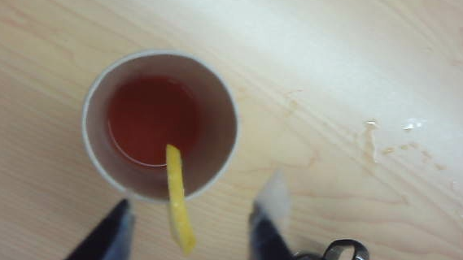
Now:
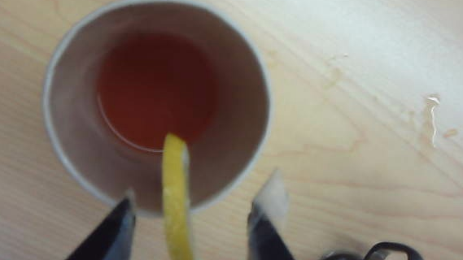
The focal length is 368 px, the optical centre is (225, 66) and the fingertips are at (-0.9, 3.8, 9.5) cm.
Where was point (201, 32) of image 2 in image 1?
[187, 75]
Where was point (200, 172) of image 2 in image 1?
[186, 176]
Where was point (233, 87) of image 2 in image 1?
[211, 115]
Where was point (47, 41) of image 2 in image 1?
[64, 83]
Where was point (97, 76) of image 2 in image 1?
[108, 108]
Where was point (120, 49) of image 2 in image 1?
[126, 87]
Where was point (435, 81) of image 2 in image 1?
[372, 109]
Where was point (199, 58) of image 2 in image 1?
[185, 94]
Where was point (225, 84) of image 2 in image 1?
[205, 113]
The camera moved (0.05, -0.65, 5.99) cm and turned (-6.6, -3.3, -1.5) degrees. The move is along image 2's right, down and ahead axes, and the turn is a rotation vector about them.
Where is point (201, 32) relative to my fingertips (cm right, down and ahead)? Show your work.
Match in image 1: (187, 75)
Lens distortion: small
Without the rotation = (187, 75) rotated by (6.6, 3.3, 1.5) degrees = (209, 32)
Disparity in x = 209 - 201 = 8 px, too small to triangulate
Depth by eye ≈ 16.1 cm
Right of the camera = (x - centre x) · depth / focal length = (201 - 225) · 16.1 / 368 = -1.1 cm
Down from the camera = (y - centre y) · depth / focal length = (32 - 66) · 16.1 / 368 = -1.5 cm
Offset = (right, down, depth) - fingertips = (-1.1, -1.5, 16.1) - (-0.9, 3.8, 9.5) = (-0.2, -5.3, 6.6) cm
Between the fingers? no
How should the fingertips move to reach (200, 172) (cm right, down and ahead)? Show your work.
Match in image 1: (186, 176)
Lens distortion: small
Without the rotation = (186, 176) rotated by (6.6, 3.3, 1.5) degrees = (206, 130)
Disparity in y = 130 - 172 = -42 px
Pixels from centre = 130 - 66 = 64 px
Depth = (focal length · move down - pixels from centre · move ahead) / disparity = (368 · (-0.65) - 64 · 5.99) / (-42) = (-239.2 - 383.36) / (-42) = -622.56 / (-42) = 14.8 cm
Right of the camera = (x - centre x) · depth / focal length = (200 - 225) · 14.8 / 368 = -1.0 cm
Down from the camera = (y - centre y) · depth / focal length = (172 - 66) · 14.8 / 368 = 4.3 cm
Offset = (right, down, depth) - fingertips = (-1.0, 4.3, 14.8) - (-0.9, 3.8, 9.5) = (-0.1, 0.5, 5.3) cm
Between the fingers? no
